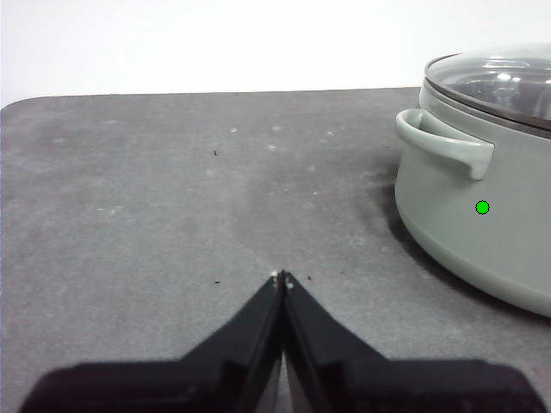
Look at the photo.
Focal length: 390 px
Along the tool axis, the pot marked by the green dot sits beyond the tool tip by 4.9 in.
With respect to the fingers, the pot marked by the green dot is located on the right.
